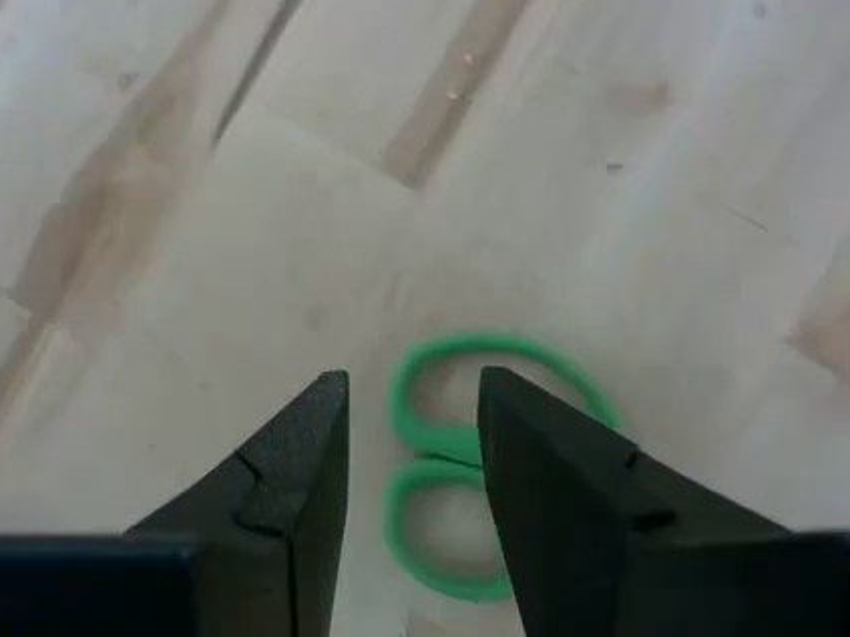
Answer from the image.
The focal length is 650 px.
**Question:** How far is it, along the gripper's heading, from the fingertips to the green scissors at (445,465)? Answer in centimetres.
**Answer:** About 2.1cm.

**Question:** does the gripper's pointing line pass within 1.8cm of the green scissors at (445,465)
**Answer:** No.

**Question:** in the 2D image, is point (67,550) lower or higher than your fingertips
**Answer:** Lower.

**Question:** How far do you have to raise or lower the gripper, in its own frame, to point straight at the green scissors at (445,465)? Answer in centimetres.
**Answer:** 2.9cm down.

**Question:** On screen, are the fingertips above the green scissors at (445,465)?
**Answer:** Yes.

